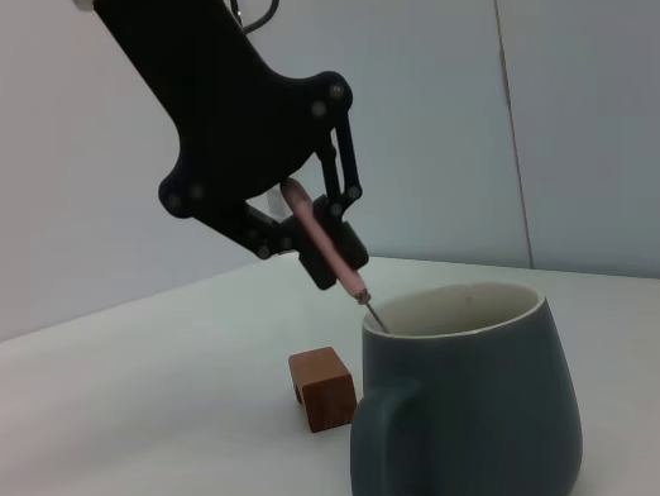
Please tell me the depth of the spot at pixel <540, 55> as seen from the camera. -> 26 inches.
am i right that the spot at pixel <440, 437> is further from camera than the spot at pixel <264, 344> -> No.
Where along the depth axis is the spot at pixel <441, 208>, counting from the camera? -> 32 inches.
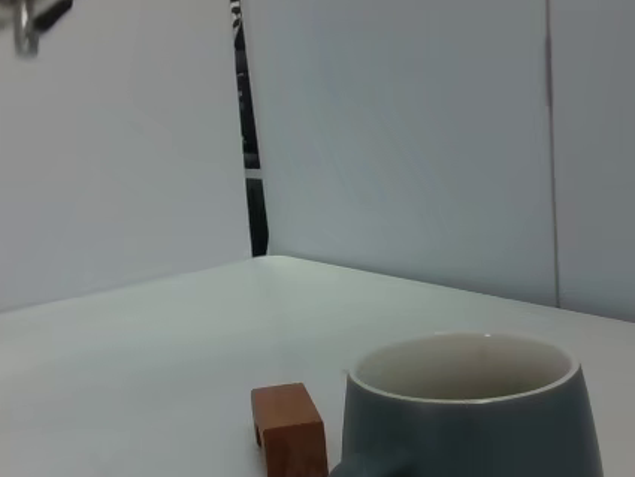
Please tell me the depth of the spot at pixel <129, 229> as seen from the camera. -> 37 inches.
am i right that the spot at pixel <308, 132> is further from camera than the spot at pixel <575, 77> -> Yes.
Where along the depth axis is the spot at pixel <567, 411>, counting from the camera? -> 11 inches.
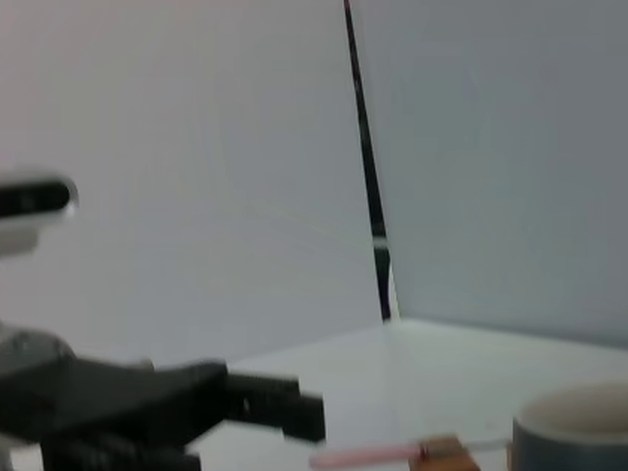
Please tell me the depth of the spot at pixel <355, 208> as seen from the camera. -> 40 inches.
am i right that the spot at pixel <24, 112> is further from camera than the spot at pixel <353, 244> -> No.
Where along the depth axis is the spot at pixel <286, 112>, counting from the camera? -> 38 inches.
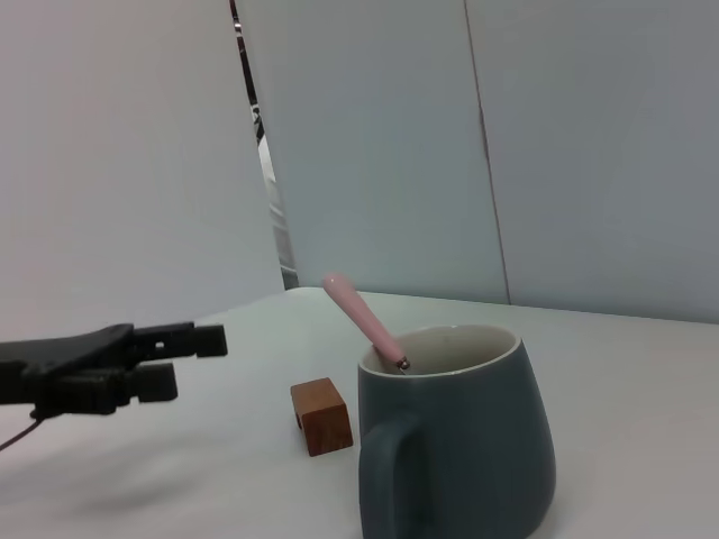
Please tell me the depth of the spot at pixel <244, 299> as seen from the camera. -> 39 inches.
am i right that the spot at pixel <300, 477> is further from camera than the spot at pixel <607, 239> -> No.
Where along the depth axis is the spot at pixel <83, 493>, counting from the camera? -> 17 inches.
